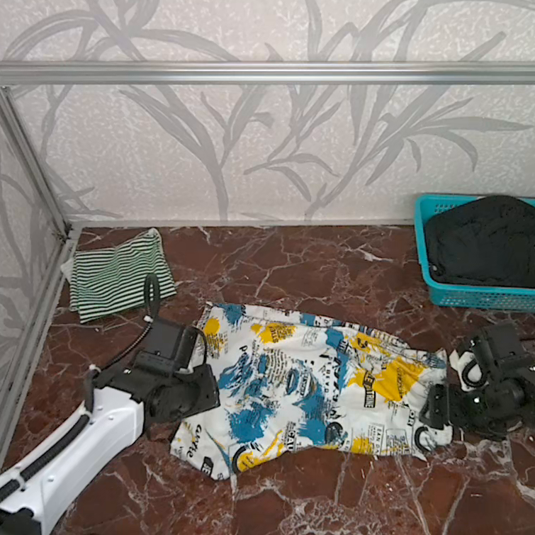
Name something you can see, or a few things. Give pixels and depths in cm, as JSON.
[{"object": "black garment", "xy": [503, 241], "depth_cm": 106.6}, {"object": "aluminium frame crossbar", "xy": [5, 72], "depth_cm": 95.7}]
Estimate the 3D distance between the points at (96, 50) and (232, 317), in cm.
55.8
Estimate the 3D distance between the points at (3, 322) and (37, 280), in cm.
16.0
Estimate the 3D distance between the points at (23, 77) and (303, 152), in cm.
55.7
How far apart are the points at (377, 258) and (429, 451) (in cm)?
44.4
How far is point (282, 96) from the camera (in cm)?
103.2
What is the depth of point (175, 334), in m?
0.683
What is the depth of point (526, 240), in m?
1.073
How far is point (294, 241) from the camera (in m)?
1.215
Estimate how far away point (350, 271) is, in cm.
115.6
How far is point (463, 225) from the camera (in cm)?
111.3
